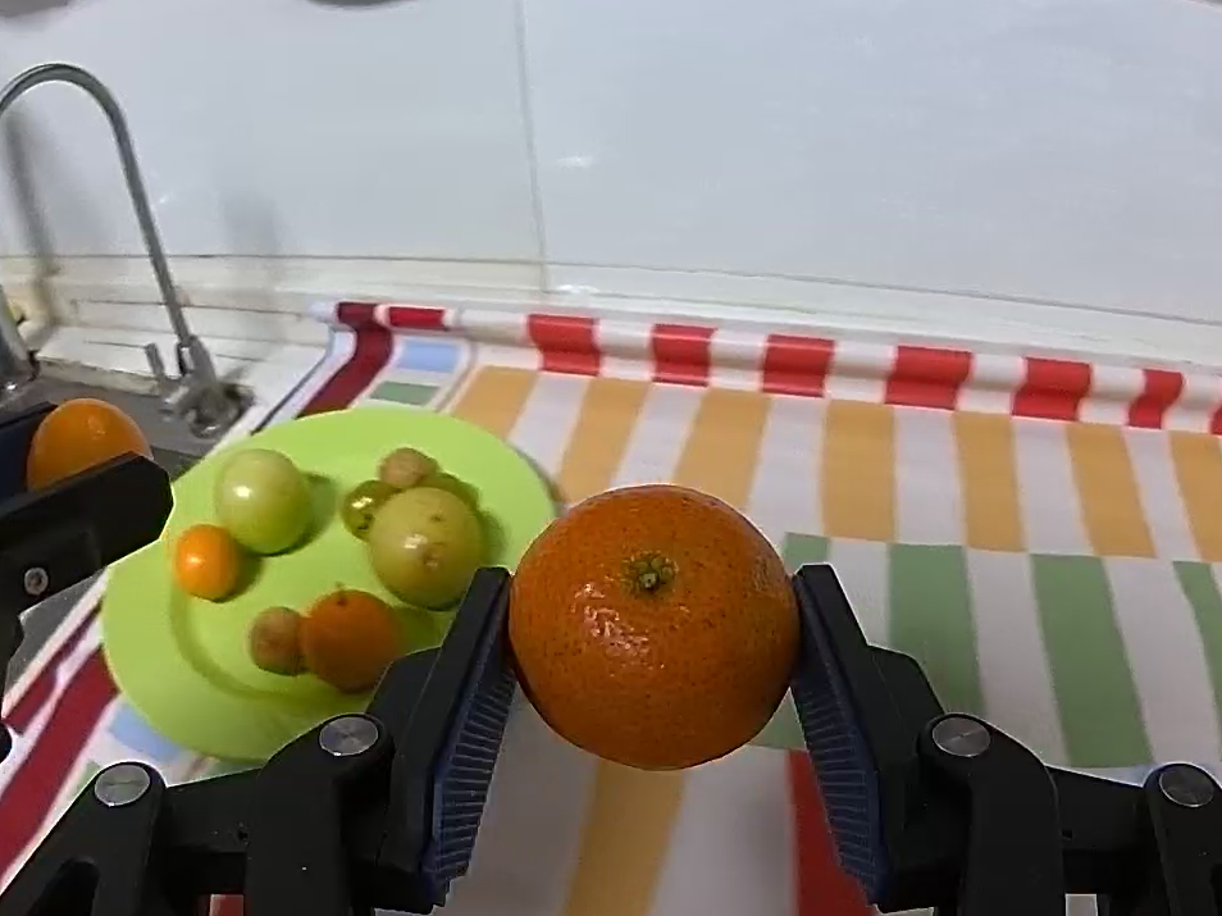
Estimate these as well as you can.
gripper opening for the small orange at pixel (651, 600) ... 38 millimeters.
more remote of the lime-green plate and the small orange at pixel (651, 600) ... The lime-green plate.
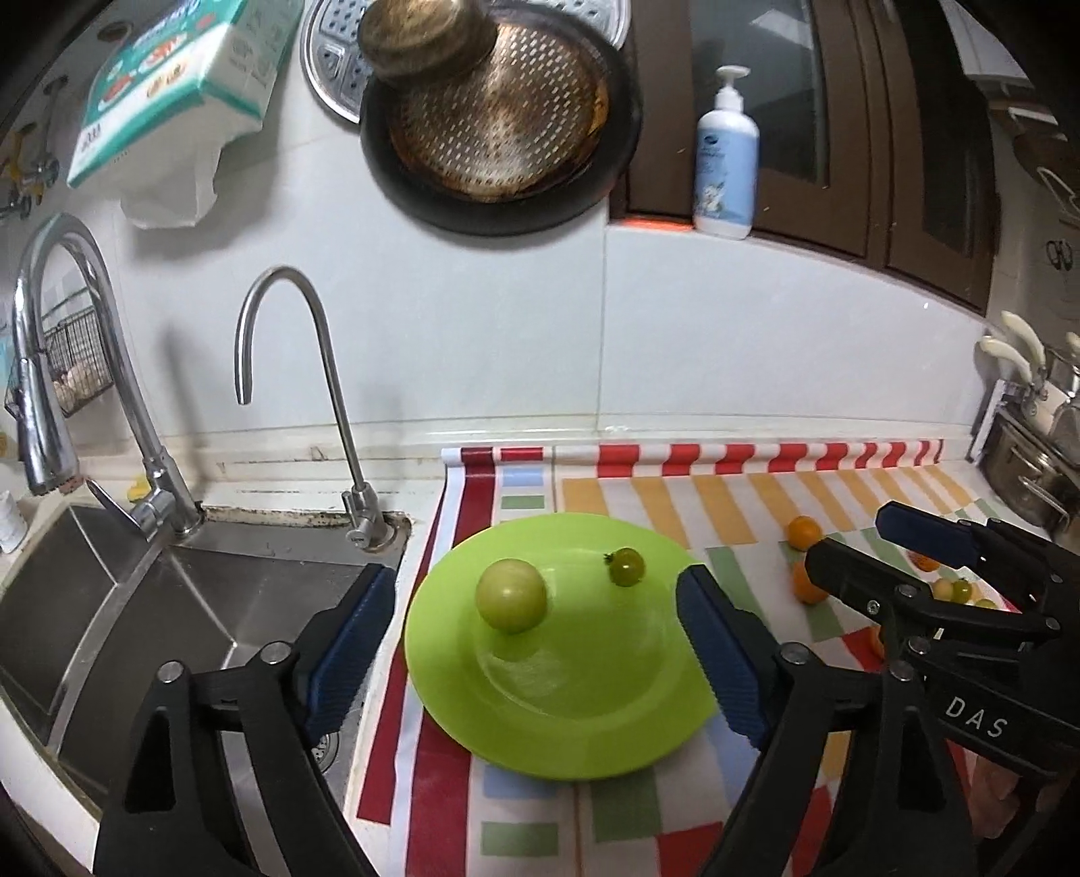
gripper opening for the large green round fruit at pixel (511, 591) ... 45 millimeters.
more remote of the curved tap at pixel (362, 500) and the round lime-green plate ... The curved tap.
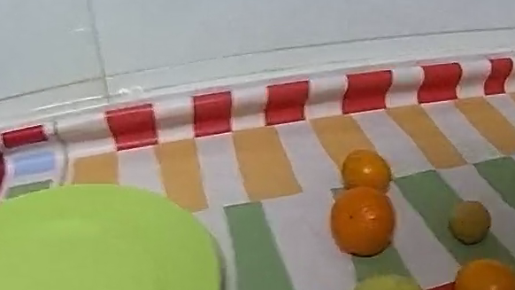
gripper opening for the orange at pixel (361, 215) ... 38 millimeters.
